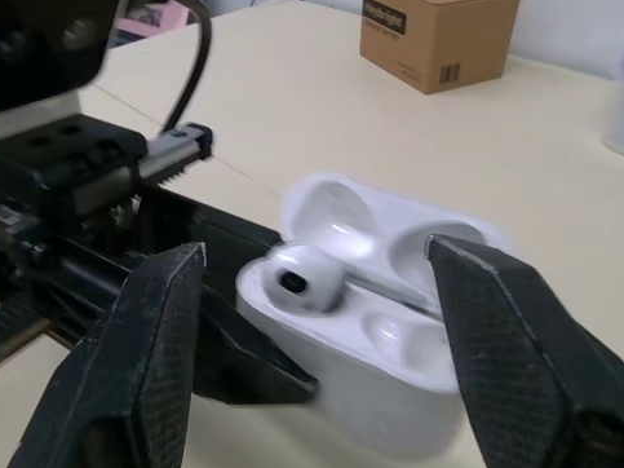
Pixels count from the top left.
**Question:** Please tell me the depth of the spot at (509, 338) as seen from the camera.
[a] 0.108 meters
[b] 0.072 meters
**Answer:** [b]

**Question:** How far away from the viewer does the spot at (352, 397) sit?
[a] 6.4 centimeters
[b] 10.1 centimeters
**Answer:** [b]

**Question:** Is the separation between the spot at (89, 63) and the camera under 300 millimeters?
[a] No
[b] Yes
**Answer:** [b]

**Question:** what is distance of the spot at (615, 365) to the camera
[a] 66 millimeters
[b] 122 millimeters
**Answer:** [a]

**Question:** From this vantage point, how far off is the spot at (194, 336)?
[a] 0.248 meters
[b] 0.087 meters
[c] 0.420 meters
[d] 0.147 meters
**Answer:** [b]

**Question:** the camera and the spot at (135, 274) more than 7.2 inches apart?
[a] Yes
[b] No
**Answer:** [b]

